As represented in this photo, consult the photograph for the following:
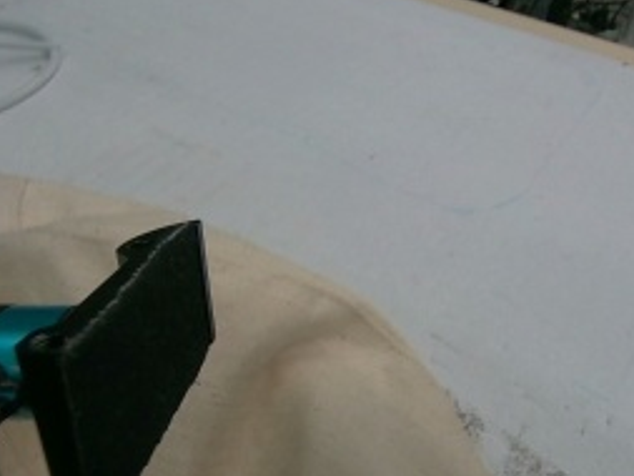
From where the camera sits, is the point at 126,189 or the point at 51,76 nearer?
the point at 126,189

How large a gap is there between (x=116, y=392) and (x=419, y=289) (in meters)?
0.16

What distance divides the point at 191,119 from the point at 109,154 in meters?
0.05

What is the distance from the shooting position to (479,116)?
0.997 ft

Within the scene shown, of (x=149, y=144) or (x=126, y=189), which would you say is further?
(x=149, y=144)

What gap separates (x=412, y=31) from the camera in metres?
0.39

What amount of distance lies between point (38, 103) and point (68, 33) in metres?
0.09

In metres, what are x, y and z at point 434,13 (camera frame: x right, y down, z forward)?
(0.091, -0.172, 0.406)

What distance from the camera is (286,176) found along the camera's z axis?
272 millimetres

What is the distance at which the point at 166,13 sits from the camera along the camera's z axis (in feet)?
1.37

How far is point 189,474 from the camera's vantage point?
0.17 m

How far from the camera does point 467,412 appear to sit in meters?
0.18

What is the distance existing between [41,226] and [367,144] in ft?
0.51

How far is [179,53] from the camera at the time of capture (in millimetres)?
368

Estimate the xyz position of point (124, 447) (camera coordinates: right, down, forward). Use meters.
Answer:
(-0.025, 0.027, 0.075)

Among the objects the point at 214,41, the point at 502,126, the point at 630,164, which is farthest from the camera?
the point at 214,41

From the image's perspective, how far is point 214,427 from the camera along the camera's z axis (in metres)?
0.17

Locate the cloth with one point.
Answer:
(266, 414)
